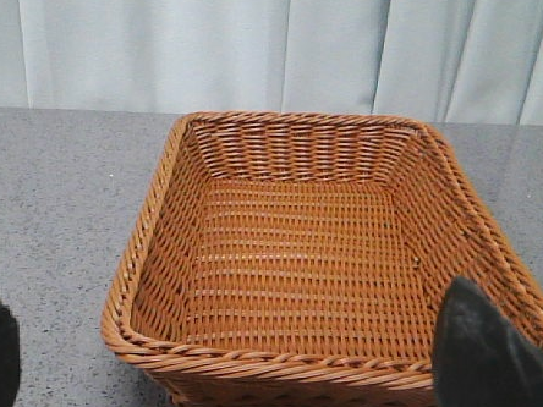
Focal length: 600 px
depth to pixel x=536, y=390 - 8 centimeters
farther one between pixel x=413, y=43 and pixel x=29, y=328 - Pixel x=413, y=43
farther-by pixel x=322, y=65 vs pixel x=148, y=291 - 37 centimeters
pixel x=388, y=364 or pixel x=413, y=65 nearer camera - Pixel x=388, y=364
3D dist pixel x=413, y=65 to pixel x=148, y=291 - 50 centimeters
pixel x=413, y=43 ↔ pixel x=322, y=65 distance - 11 centimeters
